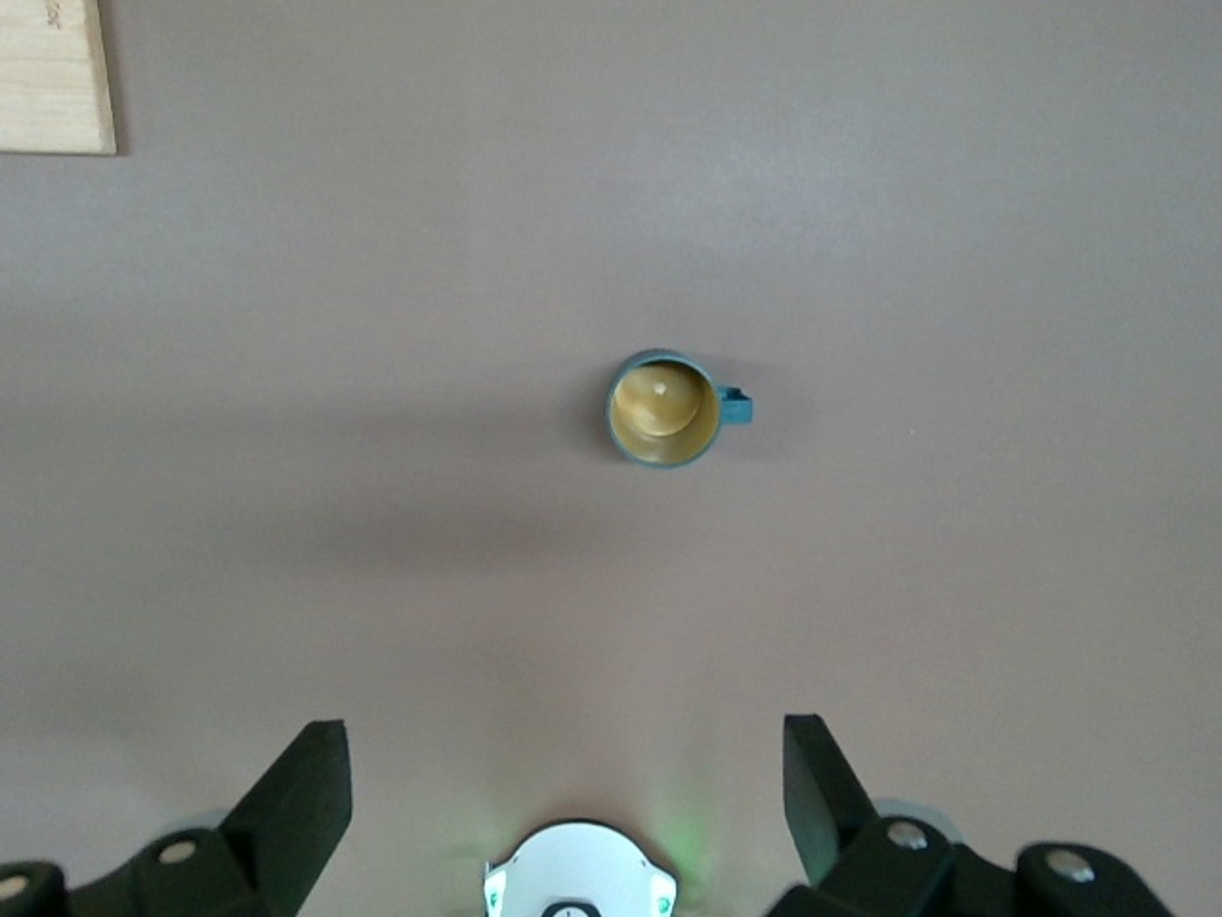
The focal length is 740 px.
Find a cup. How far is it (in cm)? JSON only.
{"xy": [669, 411], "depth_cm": 60.5}
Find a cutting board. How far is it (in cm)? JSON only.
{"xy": [52, 62], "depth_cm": 55.2}
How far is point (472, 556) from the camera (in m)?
0.656
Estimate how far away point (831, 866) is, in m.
0.102
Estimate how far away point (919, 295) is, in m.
0.590
